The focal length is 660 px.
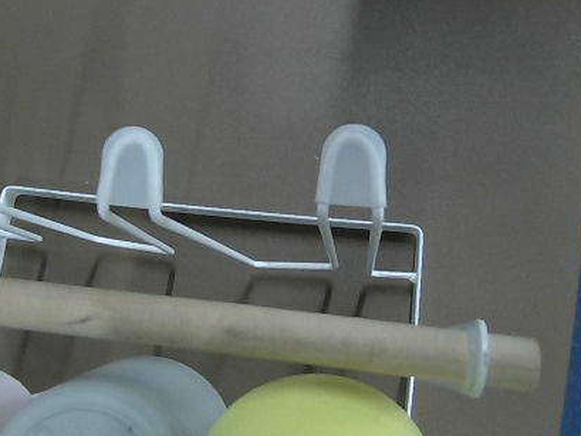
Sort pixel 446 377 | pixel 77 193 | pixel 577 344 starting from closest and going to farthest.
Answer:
pixel 446 377 → pixel 577 344 → pixel 77 193

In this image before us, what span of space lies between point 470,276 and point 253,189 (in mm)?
124

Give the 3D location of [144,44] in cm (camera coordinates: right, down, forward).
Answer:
(-8.5, -10.0, 38.3)

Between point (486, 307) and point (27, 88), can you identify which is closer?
point (486, 307)

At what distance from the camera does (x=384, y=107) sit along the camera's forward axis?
367 mm

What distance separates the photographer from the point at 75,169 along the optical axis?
370mm

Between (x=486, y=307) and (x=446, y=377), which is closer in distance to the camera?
(x=446, y=377)

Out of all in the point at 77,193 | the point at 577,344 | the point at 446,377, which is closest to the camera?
the point at 446,377

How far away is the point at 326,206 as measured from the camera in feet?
0.647

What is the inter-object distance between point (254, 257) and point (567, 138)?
0.587 ft

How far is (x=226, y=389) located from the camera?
33.9 cm

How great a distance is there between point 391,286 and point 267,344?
0.184m

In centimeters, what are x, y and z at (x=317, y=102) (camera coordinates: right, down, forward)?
(1.5, -6.4, 37.0)

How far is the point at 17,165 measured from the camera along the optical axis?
1.222ft

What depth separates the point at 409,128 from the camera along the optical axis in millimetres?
364

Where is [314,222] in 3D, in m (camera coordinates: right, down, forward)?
(0.013, 0.002, 0.352)

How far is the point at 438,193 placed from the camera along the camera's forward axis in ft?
1.165

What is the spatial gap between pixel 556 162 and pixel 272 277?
0.163 metres

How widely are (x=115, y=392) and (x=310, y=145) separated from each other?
20.6 centimetres

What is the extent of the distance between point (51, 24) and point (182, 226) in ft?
0.494

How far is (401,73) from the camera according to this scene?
14.58 inches

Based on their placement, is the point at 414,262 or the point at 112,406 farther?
the point at 414,262

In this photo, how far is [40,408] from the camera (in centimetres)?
18.8
